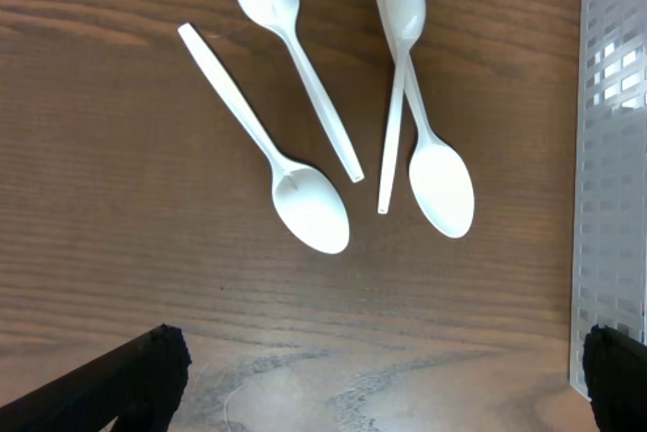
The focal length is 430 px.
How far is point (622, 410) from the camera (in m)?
0.081
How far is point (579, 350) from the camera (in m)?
0.270
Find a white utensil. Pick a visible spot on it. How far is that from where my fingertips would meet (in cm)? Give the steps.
Where the fingertips would meet: at (376, 350), depth ≈ 9.5 cm
White utensil: at (306, 198), depth ≈ 25.6 cm
Ahead = object depth − fingertip depth = 25.6 − 9.5 = 16.1 cm
Right of the fingertips ≈ -4.4 cm
Down from the fingertips ≈ -3.5 cm
Distance = √(ahead² + right² + down²) = √(16.1² + (-4.4)² + (-3.5)²) = 17.1 cm
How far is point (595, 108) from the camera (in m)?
0.267
